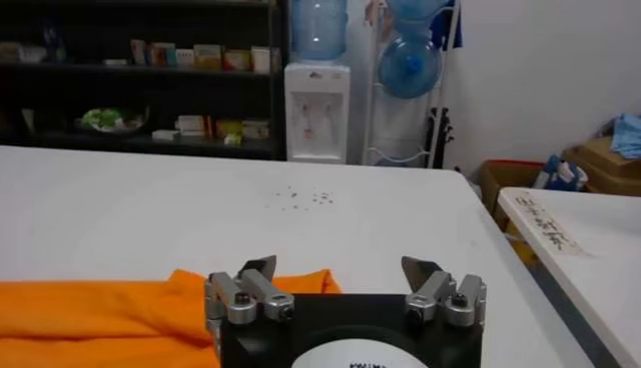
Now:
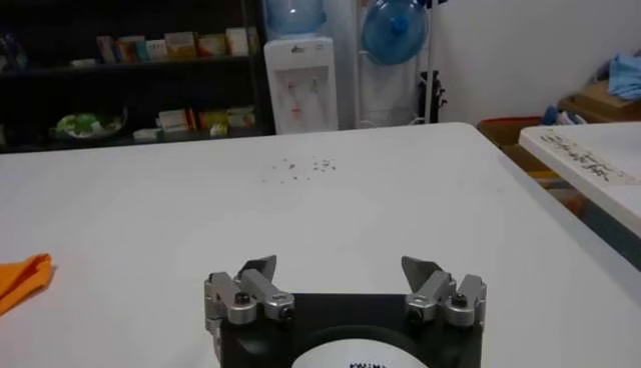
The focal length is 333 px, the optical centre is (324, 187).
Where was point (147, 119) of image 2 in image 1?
[167, 120]
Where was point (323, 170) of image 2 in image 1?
[321, 202]
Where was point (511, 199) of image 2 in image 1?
[480, 252]
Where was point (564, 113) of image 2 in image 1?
[565, 164]
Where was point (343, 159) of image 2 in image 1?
[340, 194]
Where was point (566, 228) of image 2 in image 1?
[521, 286]
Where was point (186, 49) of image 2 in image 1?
[212, 61]
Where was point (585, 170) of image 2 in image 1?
[544, 236]
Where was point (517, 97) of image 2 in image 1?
[522, 142]
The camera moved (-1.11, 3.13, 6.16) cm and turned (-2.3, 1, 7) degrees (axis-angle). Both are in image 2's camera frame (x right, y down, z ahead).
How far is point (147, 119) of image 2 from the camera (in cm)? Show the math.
In image 1: (167, 120)
Lens distortion: small
Corrected for the turn = (167, 120) rotated by (2.3, -1, -7) degrees = (151, 126)
Shift in y = 126 - 119 = 7 px, too small to triangulate
Depth ≈ 189.2 cm
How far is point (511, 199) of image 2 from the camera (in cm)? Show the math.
In image 1: (480, 252)
Lens distortion: small
Corrected for the turn = (480, 252) rotated by (2.3, -1, -7) degrees = (478, 219)
Shift in x = 478 - 511 = -33 px
Pixels from centre = 478 - 324 = 154 px
Depth = (focal length * move right - pixels from centre * move ahead) / shift = (333 * (-1.11) - 154 * 6.16) / (-33) = (-369.63 - 948.64) / (-33) = -1318.27 / (-33) = 39.9 cm
